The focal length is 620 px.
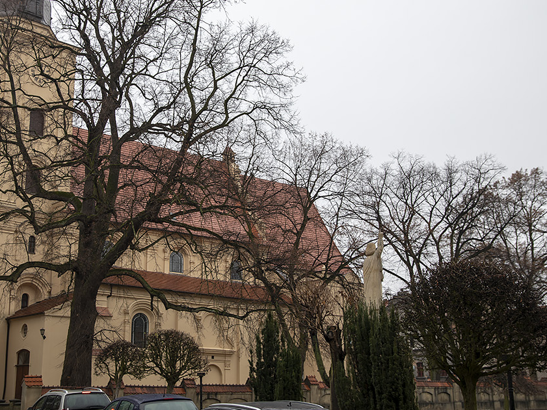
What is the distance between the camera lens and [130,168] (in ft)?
63.6

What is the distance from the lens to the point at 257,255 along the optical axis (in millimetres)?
20181

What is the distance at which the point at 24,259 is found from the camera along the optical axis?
33.3m

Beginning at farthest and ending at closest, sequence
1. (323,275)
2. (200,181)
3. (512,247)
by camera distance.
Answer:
(512,247), (323,275), (200,181)

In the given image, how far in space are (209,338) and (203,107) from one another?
730 inches

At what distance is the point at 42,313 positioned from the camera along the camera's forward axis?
2989cm

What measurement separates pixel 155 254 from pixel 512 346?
2650 centimetres

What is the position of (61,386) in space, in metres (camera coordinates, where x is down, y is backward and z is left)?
(5.51, -18.52, 6.42)

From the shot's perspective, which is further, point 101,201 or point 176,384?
point 176,384

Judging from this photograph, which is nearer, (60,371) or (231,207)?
(231,207)

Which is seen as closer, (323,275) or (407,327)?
(407,327)

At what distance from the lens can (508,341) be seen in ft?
37.0

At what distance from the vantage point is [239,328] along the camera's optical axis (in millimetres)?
34076

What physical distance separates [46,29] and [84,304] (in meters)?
17.0

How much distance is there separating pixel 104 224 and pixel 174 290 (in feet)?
51.2

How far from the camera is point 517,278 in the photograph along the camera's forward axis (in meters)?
11.7

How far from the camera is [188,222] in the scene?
126ft

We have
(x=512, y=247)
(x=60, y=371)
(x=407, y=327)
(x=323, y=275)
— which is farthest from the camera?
(x=512, y=247)

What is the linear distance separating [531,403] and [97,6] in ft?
120

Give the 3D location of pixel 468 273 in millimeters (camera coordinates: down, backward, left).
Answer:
(1210, -11567, -3441)

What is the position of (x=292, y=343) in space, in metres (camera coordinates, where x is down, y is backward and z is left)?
(4.05, -18.60, -0.52)

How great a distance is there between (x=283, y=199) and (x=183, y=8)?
9.80 metres

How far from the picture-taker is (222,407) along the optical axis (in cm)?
930
